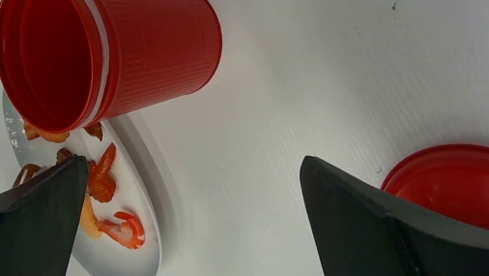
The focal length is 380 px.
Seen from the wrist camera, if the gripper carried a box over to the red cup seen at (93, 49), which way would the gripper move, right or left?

left

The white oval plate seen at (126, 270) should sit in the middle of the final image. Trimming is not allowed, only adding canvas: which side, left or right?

left

